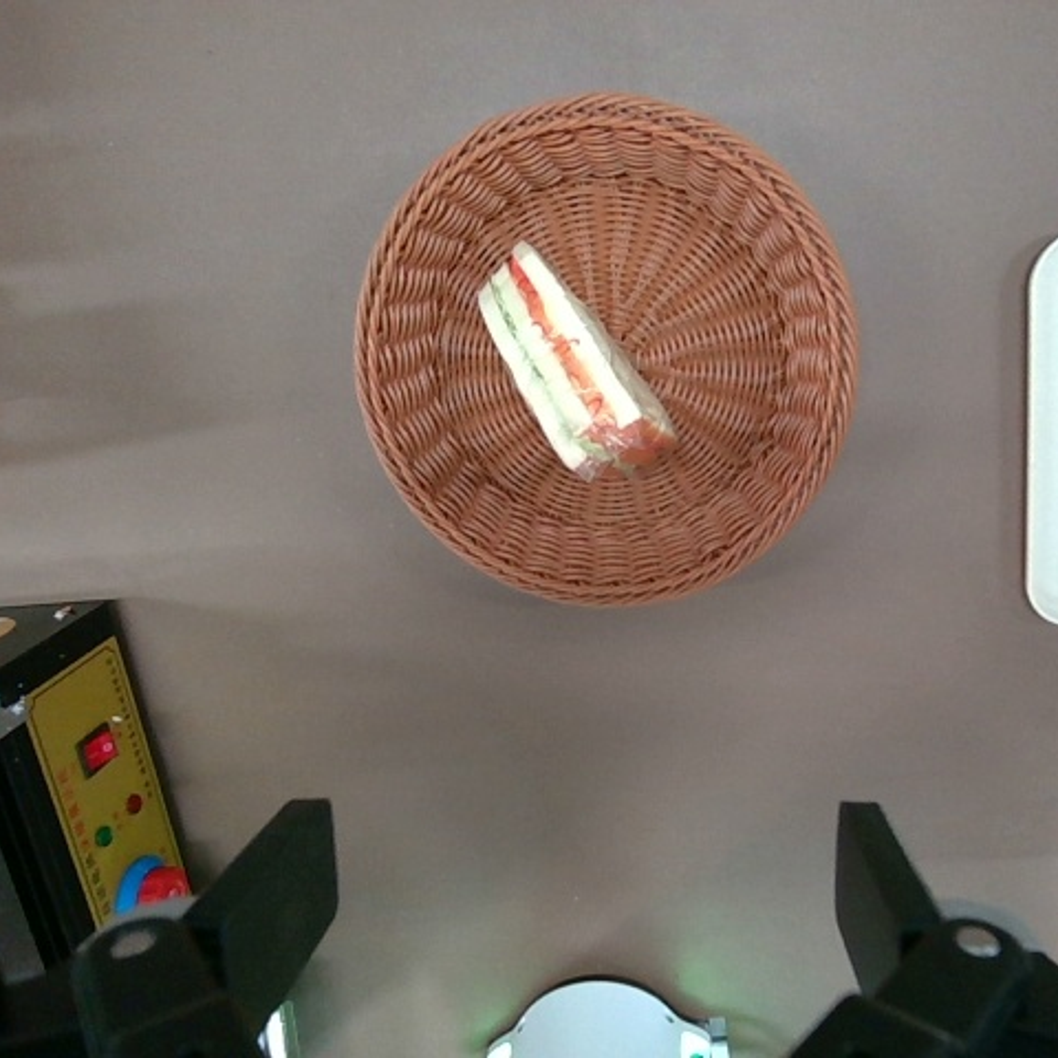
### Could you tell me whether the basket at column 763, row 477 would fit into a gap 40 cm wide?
Yes.

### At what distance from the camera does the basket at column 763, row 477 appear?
Around 55 cm.

